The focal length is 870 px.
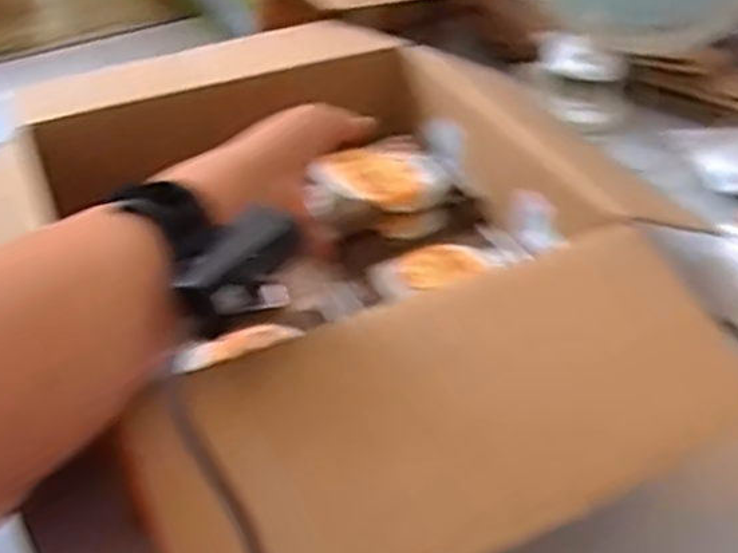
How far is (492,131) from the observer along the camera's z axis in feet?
2.034

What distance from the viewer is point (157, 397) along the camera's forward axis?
1.305 ft

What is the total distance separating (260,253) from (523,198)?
259mm

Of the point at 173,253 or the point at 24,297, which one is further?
the point at 173,253

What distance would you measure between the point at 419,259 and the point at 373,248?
38mm

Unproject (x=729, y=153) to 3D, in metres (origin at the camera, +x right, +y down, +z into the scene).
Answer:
(0.320, -0.110, 0.757)

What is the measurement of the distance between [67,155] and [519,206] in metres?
0.345

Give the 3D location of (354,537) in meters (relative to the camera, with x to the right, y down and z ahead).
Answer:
(-0.006, 0.112, 0.391)

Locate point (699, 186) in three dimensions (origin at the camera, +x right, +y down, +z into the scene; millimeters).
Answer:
(286, -78, 742)

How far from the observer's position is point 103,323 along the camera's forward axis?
0.392 metres

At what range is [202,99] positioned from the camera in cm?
66.4

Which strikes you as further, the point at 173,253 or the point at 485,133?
the point at 485,133

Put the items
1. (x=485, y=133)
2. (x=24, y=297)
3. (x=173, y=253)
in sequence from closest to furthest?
(x=24, y=297) < (x=173, y=253) < (x=485, y=133)

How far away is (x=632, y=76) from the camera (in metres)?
0.857

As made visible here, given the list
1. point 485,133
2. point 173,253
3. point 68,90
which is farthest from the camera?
point 68,90

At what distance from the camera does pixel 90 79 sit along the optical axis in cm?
75.9

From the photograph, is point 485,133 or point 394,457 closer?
point 394,457

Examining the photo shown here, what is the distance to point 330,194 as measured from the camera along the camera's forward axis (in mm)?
640

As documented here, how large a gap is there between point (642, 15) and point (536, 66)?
0.113m

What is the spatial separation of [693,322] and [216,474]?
10.36 inches

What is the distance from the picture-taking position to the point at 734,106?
2.753ft

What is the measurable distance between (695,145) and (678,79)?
105 millimetres

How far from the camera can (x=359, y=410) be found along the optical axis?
0.411 meters
